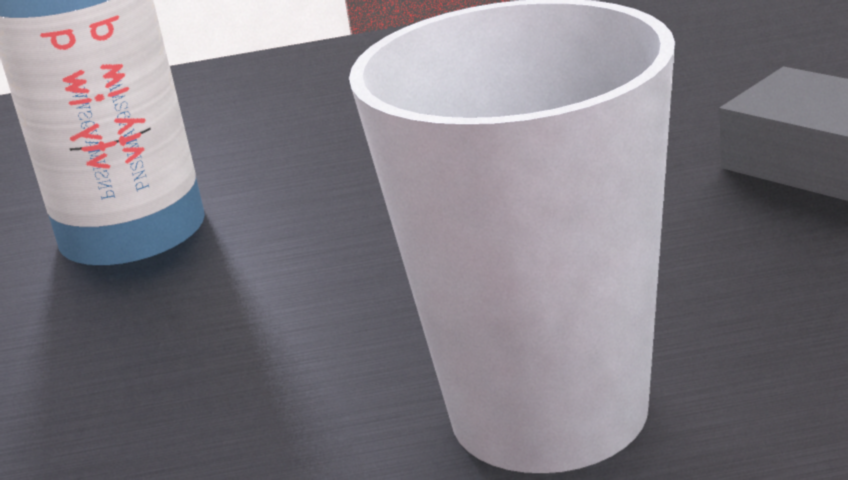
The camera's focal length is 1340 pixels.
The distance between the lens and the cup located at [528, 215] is 0.28 m.
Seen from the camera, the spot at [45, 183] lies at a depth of 0.45 m.
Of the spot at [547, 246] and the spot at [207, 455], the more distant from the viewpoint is the spot at [207, 455].
